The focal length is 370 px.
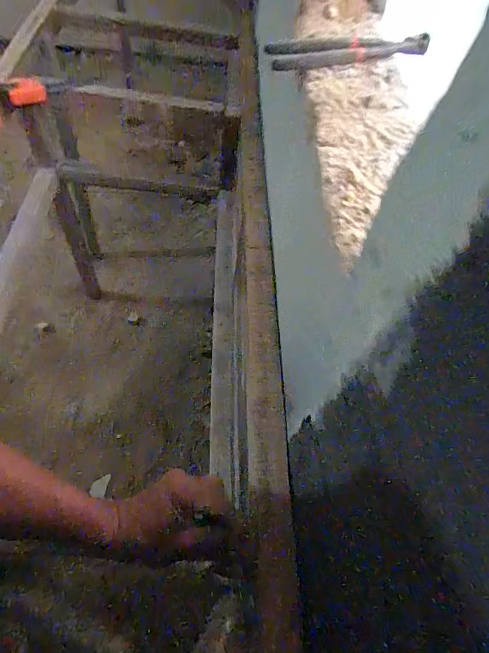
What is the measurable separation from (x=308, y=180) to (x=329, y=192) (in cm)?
3.6

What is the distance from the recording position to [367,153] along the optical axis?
41.2 cm

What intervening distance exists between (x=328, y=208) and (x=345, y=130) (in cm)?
12.9

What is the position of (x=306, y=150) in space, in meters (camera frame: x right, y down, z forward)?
(0.069, -0.199, 0.439)

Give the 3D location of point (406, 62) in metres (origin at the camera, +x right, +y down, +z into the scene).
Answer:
(0.216, -0.354, 0.535)

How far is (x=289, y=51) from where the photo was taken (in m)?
0.519

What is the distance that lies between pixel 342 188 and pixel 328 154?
2.18 inches

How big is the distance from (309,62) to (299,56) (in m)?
0.016

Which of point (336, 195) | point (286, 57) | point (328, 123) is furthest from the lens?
point (286, 57)

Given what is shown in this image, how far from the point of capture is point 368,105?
460mm

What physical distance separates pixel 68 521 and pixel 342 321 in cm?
30.0

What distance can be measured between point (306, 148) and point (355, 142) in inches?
2.11

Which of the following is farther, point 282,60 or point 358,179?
point 282,60

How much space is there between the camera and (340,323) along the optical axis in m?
0.302

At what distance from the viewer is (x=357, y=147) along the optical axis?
0.416 meters

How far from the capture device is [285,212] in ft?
1.345

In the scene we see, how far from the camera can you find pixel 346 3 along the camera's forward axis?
596 mm

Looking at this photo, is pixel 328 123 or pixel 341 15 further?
pixel 341 15

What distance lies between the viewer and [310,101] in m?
0.481

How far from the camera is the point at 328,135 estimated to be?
430 millimetres

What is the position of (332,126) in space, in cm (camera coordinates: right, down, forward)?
(9.8, -22.5, 43.9)

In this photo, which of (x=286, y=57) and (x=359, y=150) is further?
(x=286, y=57)

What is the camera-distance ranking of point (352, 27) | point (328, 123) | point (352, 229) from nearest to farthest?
point (352, 229) → point (328, 123) → point (352, 27)
